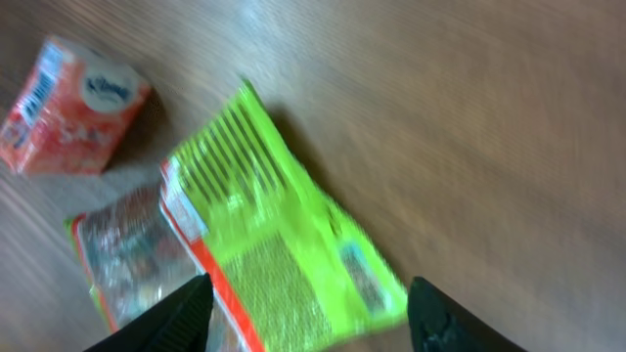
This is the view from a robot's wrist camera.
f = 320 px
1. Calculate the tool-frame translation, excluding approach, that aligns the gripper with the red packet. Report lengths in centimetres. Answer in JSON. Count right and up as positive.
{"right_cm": -12.2, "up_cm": 4.0}
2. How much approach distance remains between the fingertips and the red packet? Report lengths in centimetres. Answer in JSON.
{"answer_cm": 9.9}
